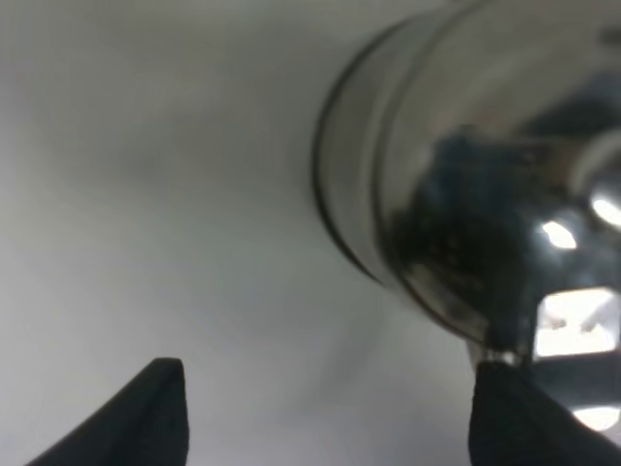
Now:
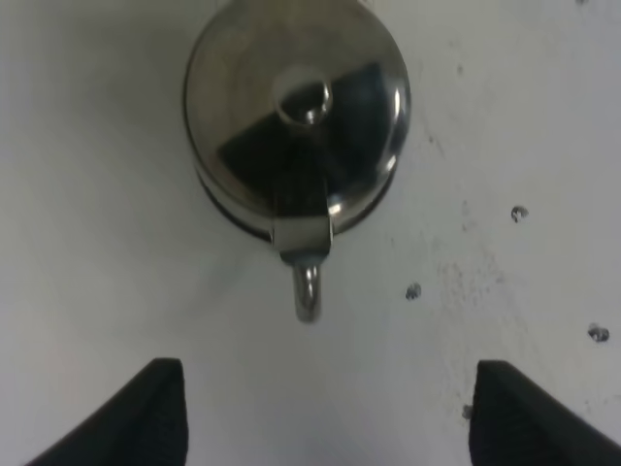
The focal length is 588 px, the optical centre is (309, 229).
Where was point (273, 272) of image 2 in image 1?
[433, 334]
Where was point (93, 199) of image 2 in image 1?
[169, 270]
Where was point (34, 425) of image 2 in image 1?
out of view
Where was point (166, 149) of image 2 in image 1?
[256, 186]
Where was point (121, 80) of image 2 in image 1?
[176, 96]
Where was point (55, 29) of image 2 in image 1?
[67, 36]
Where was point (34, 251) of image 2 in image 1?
[105, 351]
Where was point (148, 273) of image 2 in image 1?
[262, 357]
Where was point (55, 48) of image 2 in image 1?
[73, 64]
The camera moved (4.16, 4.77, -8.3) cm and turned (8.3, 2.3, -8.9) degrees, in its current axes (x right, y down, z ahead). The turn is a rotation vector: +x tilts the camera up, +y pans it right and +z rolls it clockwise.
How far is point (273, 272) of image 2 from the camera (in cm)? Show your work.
Match in image 1: (433, 334)
Lens distortion: small
Corrected for the turn = (433, 334) rotated by (-8.3, -2.3, 8.9) degrees = (388, 440)
Parallax in y = 440 - 272 = 168 px
Pixels from centre = 440 - 229 = 211 px
Depth = (focal length * move down - pixels from centre * move ahead) / parallax = (588 * 4.77 - 211 * (-8.3)) / 168 = (2804.76 - (-1751.3)) / 168 = 4556.06 / 168 = 27.1 cm
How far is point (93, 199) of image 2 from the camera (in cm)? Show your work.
Match in image 1: (169, 270)
Lens distortion: small
Corrected for the turn = (169, 270) rotated by (-8.3, -2.3, 8.9) degrees = (130, 333)
Parallax in y = 333 - 199 = 134 px
Pixels from centre = 333 - 229 = 104 px
Depth = (focal length * move down - pixels from centre * move ahead) / parallax = (588 * 4.77 - 104 * (-8.3)) / 134 = (2804.76 - (-863.2)) / 134 = 3667.96 / 134 = 27.4 cm
